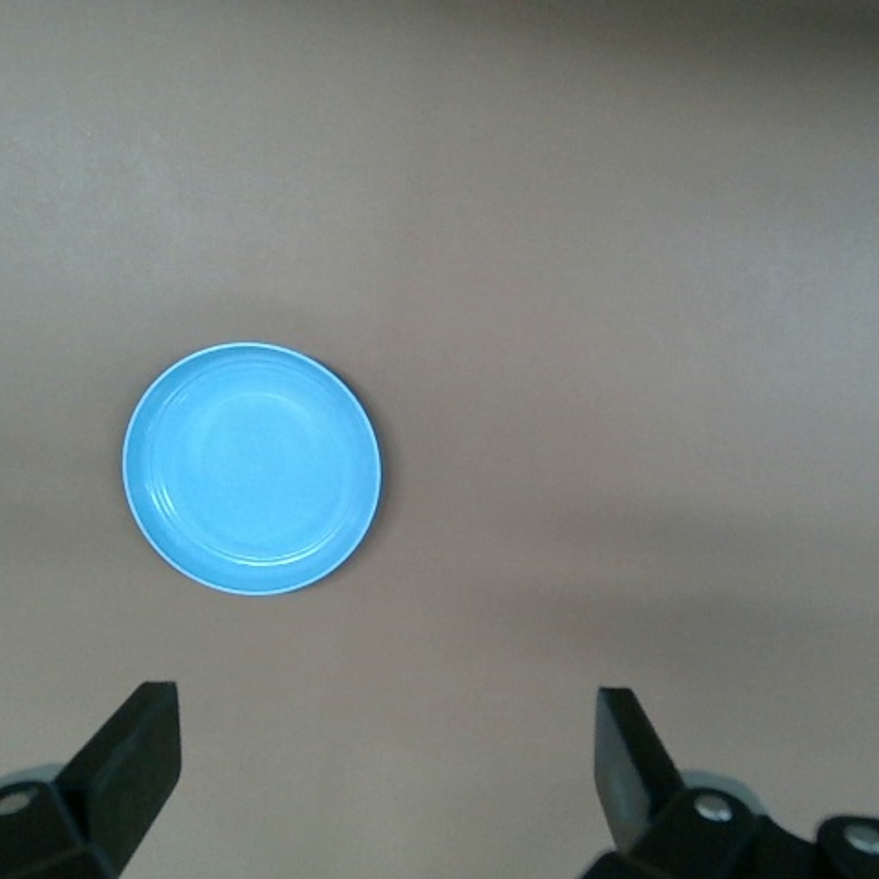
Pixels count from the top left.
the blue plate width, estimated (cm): 19.8
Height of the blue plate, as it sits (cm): 1.7
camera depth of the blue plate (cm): 56.1
